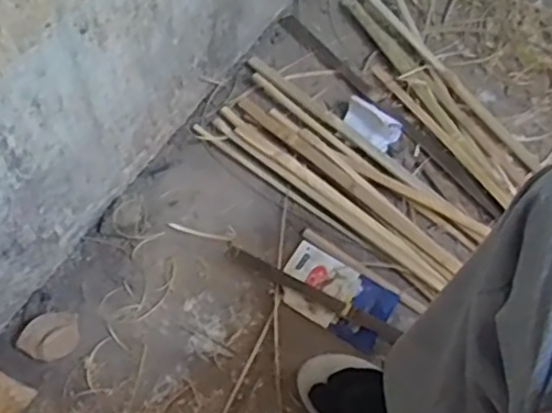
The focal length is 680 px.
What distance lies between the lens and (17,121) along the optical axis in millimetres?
689

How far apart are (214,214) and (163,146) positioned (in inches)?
5.29

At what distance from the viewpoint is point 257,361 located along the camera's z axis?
83.4cm

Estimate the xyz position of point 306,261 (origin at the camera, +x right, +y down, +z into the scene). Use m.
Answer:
(0.040, 0.074, 0.900)

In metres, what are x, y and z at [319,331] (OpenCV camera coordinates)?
(0.055, 0.156, 0.853)

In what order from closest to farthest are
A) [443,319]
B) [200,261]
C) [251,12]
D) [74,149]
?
[443,319]
[74,149]
[200,261]
[251,12]

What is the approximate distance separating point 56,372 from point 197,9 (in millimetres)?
500

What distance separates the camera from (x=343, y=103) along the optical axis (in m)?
1.02

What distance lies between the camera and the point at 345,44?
1099 millimetres

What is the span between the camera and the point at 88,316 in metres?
0.86

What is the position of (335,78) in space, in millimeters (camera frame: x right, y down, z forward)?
(94, -202, 1060)

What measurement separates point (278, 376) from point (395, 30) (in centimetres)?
60.2

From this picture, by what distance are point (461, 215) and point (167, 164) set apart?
16.46 inches

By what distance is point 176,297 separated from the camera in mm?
878

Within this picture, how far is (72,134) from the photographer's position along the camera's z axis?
2.558ft

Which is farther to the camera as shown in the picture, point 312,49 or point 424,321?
point 312,49

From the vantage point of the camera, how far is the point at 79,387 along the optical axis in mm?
813

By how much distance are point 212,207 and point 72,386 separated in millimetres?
293

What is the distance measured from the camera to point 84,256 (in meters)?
0.91

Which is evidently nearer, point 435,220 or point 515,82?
point 435,220

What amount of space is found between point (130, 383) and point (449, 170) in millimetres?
518

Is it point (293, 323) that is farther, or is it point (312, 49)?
point (312, 49)

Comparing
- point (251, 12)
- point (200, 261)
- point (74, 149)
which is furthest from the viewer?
point (251, 12)
